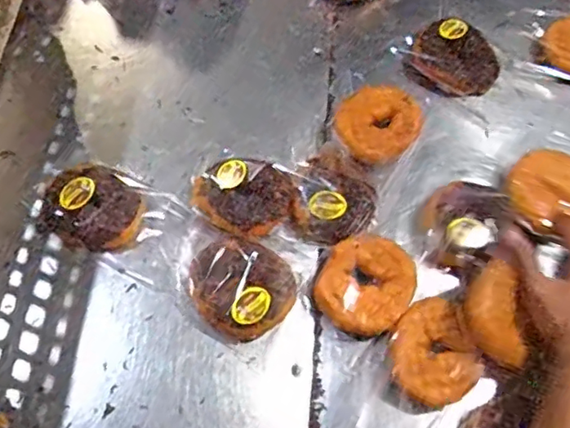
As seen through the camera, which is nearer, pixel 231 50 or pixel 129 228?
pixel 129 228

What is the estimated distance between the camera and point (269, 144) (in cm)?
64.2

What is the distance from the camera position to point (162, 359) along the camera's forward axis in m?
0.54

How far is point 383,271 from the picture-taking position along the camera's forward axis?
564 mm

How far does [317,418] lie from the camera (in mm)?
536

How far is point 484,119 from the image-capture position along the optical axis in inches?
26.39

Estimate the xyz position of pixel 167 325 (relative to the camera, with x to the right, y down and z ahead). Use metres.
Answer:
(-0.118, 0.112, 0.556)

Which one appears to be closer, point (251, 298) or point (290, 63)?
point (251, 298)

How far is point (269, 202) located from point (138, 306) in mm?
171

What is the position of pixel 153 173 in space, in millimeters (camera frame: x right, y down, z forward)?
(-150, -46, 630)

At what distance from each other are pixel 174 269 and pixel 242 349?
10.9 centimetres

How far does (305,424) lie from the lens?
0.53 m

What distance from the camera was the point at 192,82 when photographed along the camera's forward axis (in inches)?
26.77

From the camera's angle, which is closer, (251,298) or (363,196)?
(251,298)

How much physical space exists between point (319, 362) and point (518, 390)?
0.608 feet

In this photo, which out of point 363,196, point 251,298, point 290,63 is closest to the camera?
point 251,298

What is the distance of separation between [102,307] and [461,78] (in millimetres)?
496

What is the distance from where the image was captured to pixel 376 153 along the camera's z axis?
2.020 feet

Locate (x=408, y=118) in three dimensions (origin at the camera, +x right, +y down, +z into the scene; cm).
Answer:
(14.3, -11.0, 63.8)

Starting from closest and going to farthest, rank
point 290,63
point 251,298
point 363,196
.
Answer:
point 251,298 → point 363,196 → point 290,63

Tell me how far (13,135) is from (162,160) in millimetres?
181

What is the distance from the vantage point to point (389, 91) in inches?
26.07

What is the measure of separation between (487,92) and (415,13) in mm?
141
